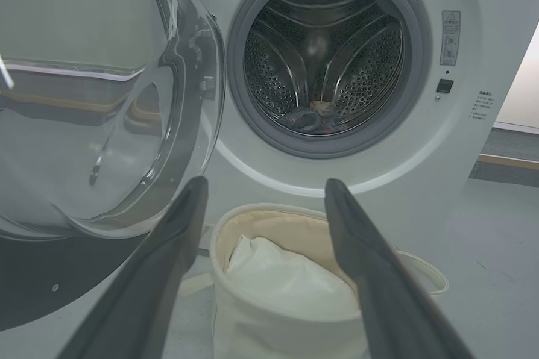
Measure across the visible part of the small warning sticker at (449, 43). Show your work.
Physical size ≈ 8.2 cm
Endpoints: (449, 65), (451, 10)
Size in pixels = sqrt((451 - 449)^2 + (65 - 10)^2) = 55 px
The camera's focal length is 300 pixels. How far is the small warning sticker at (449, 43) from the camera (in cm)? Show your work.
Distance = focal length * physical size / size in pixels = 300 * 8.2 / 55 = 44.7 cm
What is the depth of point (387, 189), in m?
0.584
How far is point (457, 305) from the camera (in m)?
0.681
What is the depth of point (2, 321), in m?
0.250
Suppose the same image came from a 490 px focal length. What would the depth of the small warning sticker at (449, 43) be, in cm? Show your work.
Distance = focal length * physical size / size in pixels = 490 * 8.2 / 55 = 73.1 cm
